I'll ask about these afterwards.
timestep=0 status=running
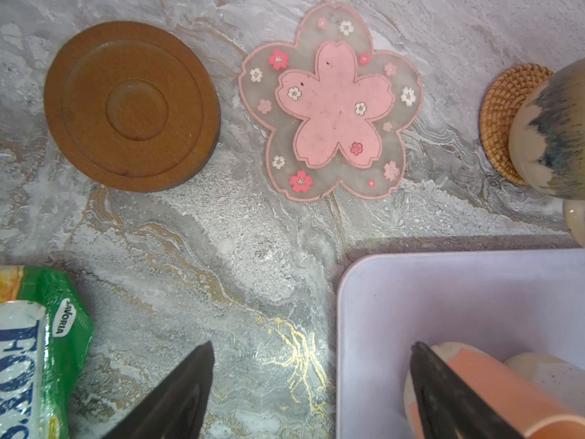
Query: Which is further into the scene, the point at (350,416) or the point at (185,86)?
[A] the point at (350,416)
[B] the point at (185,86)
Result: A
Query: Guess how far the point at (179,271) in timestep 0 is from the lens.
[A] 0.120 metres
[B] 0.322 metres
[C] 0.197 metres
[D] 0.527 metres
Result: C
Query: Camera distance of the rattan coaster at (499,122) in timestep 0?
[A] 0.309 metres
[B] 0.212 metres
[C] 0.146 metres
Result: B
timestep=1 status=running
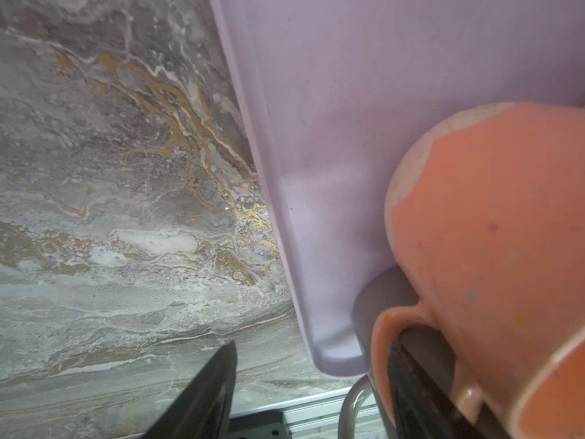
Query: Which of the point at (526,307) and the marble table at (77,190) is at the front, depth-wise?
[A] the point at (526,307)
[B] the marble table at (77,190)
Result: A
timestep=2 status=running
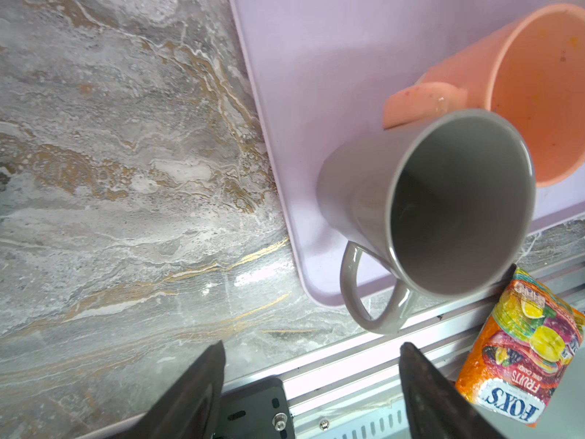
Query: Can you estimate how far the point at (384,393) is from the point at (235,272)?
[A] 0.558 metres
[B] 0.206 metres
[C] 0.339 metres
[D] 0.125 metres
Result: B
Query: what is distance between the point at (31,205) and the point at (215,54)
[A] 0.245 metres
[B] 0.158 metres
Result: B
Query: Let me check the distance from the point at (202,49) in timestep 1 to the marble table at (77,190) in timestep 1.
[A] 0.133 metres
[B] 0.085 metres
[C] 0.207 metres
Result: B
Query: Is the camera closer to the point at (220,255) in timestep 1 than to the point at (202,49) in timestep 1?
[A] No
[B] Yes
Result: A
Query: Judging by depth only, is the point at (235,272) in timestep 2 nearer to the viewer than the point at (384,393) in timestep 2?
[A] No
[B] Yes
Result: B
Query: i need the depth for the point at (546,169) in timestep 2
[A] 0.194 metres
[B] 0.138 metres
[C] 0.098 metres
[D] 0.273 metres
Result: B
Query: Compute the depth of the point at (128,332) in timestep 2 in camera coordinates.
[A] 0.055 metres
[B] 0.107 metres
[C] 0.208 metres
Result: C
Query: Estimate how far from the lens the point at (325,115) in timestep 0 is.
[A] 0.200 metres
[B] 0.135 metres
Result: A
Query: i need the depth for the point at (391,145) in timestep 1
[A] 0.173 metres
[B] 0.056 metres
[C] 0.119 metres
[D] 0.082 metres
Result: C
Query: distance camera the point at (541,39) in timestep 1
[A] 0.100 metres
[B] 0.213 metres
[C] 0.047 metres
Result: A
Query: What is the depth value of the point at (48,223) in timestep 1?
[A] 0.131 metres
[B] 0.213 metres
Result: A
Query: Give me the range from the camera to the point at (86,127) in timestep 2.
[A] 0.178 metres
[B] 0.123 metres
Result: A
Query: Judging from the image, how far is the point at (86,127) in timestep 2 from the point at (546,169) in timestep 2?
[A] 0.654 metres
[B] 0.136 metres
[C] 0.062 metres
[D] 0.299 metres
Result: D
